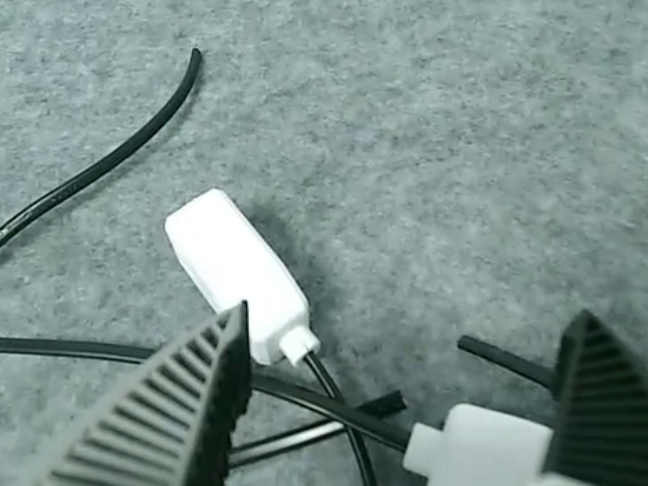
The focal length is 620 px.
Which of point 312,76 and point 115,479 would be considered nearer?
point 115,479

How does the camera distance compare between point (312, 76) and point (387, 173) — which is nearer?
point (387, 173)

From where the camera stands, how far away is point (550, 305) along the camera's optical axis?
194 mm

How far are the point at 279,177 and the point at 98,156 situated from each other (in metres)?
0.076

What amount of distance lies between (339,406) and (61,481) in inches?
4.06

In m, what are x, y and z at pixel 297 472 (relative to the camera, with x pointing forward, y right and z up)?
(0.182, -0.008, -0.065)

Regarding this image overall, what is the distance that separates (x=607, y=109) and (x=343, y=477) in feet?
0.511

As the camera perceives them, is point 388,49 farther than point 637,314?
Yes

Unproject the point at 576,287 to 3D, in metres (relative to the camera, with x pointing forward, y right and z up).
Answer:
(0.195, 0.078, -0.014)

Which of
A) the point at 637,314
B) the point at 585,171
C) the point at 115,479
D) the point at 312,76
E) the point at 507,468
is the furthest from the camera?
the point at 312,76

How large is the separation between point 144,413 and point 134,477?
0.038ft

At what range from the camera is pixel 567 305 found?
0.193m

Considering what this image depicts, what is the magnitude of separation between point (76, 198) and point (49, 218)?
1.3 centimetres

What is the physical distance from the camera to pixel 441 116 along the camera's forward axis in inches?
9.17

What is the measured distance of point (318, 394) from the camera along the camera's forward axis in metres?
0.190

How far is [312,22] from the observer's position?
266mm

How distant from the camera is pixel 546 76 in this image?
235 mm

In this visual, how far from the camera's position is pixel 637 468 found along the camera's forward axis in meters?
0.084

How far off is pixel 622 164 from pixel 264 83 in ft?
0.452

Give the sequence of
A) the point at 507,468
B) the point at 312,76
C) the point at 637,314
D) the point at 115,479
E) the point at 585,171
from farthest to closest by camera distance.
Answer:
the point at 312,76 → the point at 585,171 → the point at 637,314 → the point at 507,468 → the point at 115,479

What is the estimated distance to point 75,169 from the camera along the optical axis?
24.5 cm

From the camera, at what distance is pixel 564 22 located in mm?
247

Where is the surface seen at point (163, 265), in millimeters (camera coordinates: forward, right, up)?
(220, -57, -8)
